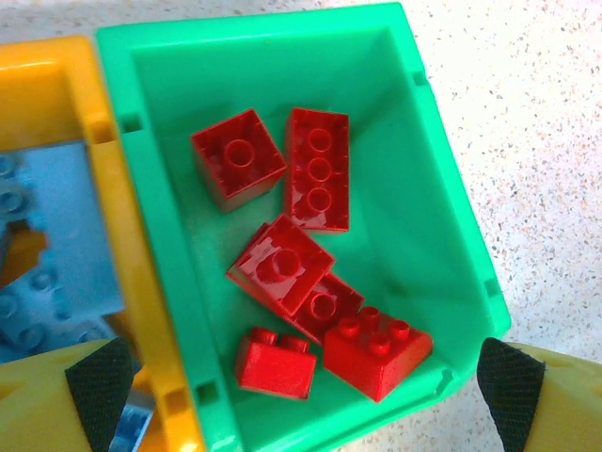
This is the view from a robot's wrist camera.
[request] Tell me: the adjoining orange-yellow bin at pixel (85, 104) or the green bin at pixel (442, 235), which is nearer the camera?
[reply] Should be the adjoining orange-yellow bin.
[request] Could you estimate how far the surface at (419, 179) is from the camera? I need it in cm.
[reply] 15.9 centimeters.
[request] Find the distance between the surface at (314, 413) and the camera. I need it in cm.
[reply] 15.7 centimeters.
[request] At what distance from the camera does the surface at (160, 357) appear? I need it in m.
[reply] Roughly 0.112 meters from the viewpoint.
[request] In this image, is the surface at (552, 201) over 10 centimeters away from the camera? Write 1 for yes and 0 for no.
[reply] 1
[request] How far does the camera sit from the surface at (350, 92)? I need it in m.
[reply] Its depth is about 0.191 meters.
